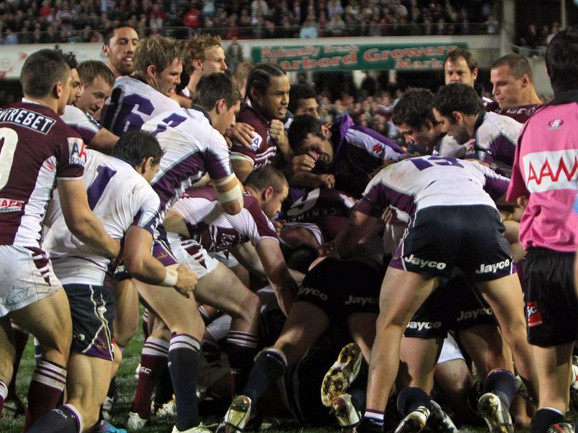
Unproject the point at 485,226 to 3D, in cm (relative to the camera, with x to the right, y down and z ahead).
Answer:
(106, 6, 1086)

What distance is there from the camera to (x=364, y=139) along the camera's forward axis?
582 inches

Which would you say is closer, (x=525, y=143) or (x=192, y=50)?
(x=525, y=143)

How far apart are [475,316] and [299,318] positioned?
1060 mm

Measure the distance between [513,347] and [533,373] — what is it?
37 centimetres

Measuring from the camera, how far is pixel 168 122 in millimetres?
12283

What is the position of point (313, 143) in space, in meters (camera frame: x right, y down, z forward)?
(0.17, -0.51, 13.99)

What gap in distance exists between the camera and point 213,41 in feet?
51.6

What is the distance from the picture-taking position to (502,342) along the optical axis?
1183 centimetres

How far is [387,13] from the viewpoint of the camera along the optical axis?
64681 millimetres

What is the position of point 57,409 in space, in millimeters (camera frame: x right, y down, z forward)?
(-1097, 916, 9540)

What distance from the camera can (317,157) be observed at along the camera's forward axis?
559 inches

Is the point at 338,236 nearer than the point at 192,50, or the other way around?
the point at 338,236

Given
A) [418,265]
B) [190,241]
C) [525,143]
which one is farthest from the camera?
[190,241]

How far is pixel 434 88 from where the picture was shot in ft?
203

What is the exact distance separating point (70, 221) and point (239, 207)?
8.63 feet

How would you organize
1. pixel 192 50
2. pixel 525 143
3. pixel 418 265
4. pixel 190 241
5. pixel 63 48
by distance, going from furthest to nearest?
pixel 63 48, pixel 192 50, pixel 190 241, pixel 418 265, pixel 525 143

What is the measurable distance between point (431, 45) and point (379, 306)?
50516 millimetres

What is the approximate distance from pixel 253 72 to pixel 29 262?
5191 millimetres

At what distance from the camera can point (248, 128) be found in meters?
13.5

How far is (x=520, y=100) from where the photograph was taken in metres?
13.8

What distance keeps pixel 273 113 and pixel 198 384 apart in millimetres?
2135

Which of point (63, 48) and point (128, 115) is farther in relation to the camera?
point (63, 48)
